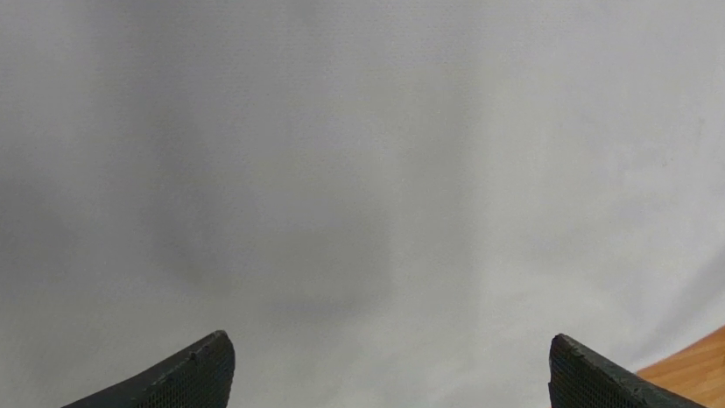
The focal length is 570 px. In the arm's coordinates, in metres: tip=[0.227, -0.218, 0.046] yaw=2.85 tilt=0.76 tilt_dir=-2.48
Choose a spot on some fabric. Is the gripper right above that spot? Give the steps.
Fabric: at (394, 162)
Where the gripper would land: (329, 301)
Offset right in the picture: about 0.022 m
Offset up in the picture: about 0.044 m
Picture right, in the arm's axes = (cos(yaw), sin(yaw)) = (cos(2.85), sin(2.85)) = (-0.958, 0.287)
Picture up, in the arm's axes = (-sin(yaw), cos(yaw)) = (-0.287, -0.958)
Move = offset right * picture right + offset up * picture up = 0.022 * (-0.958, 0.287) + 0.044 * (-0.287, -0.958) = (-0.034, -0.036) m
Target = tip + move = (0.227, -0.218) + (-0.034, -0.036) = (0.193, -0.254) m
Length of the move = sqrt((-0.034)^2 + (-0.036)^2) = 0.050 m
Lined up (within 0.02 m)? 0.050 >= 0.02, so no
